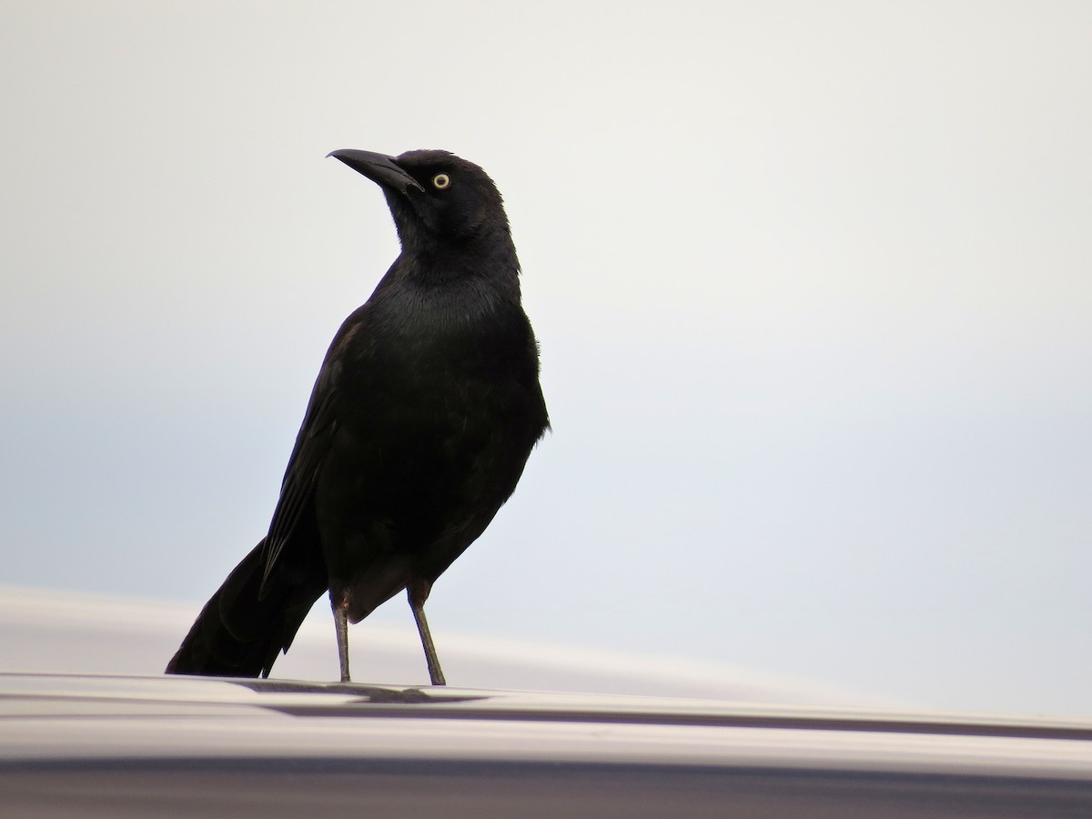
[request] Width of the black bird near (394, 429) please. I need it in inches.
[reply] Best guess: 4.1 in.
[request] What's the range from the camera to the black bird near (394, 429)? I need it in inches.
[reply] The black bird near (394, 429) sits about 35.0 in away.
